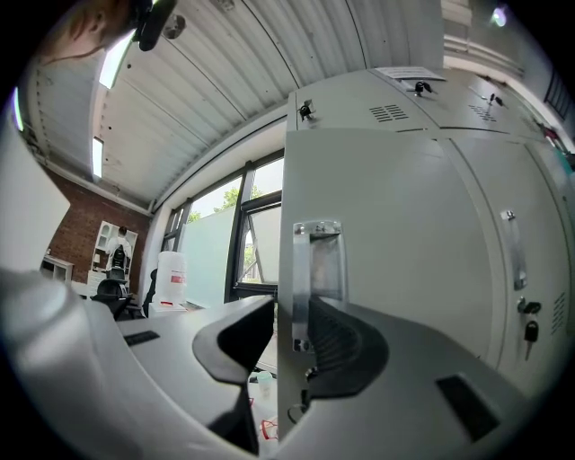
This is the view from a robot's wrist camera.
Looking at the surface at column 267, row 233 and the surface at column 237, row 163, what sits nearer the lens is the surface at column 267, row 233.
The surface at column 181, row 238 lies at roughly 2.08 metres from the camera.
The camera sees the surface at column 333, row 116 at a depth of 0.25 metres.
